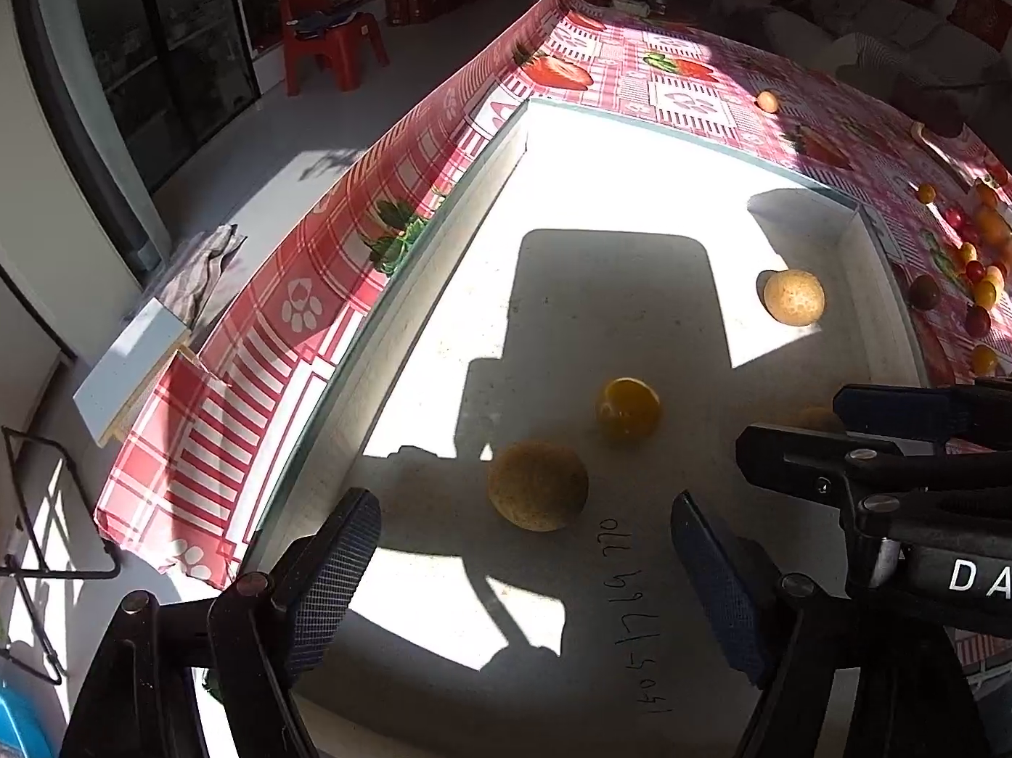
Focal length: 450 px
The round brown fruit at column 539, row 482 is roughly 0.027 meters across.
